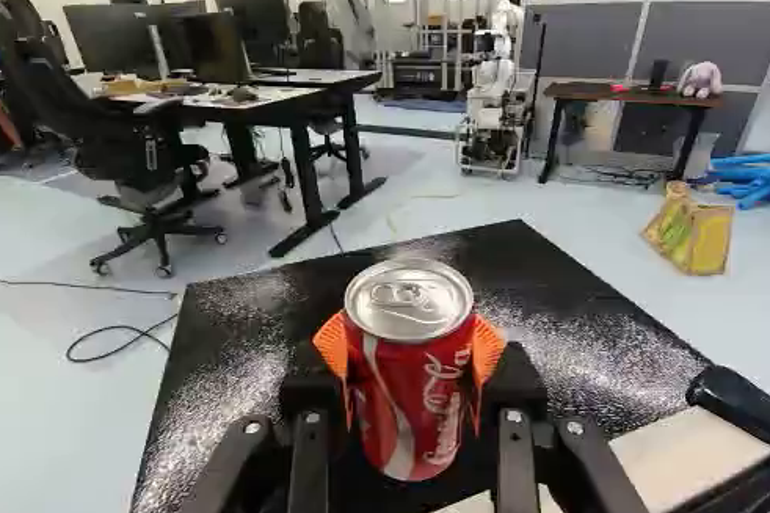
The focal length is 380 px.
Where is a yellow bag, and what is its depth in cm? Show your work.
Location: (687, 231)
Endpoints: (676, 264), (704, 206)
Size in the image = sqrt((704 - 676)^2 + (264 - 206)^2) = 64 px
Physical size: about 30.3 cm
Distance from the camera = focal length * physical size / size in the image = 380 * 30.3 / 64 = 179.9 cm
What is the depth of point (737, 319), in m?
1.56
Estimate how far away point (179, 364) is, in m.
0.34
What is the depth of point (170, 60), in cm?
218.1
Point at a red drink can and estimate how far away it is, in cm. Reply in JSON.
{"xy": [408, 306], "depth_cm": 15.4}
